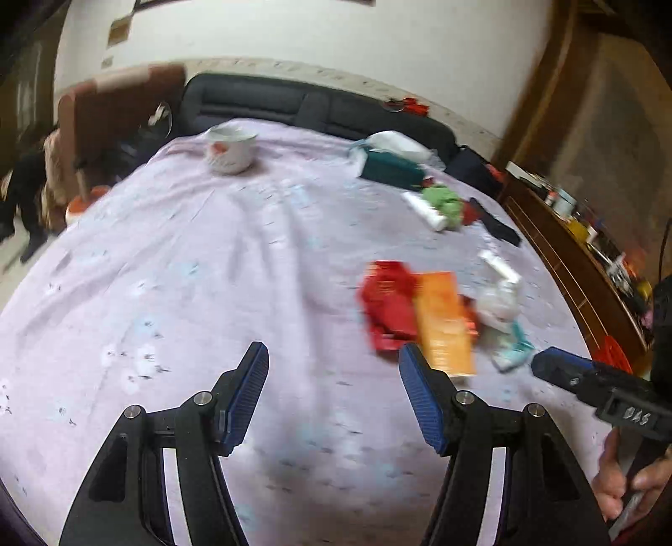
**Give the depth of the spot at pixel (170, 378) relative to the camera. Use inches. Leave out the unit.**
5.8

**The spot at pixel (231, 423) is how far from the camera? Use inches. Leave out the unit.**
2.5

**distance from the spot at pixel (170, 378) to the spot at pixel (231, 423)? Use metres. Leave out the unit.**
0.123

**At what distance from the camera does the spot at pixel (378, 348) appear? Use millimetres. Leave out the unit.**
199

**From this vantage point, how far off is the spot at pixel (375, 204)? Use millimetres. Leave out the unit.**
415

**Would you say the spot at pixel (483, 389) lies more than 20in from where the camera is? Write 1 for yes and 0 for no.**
0

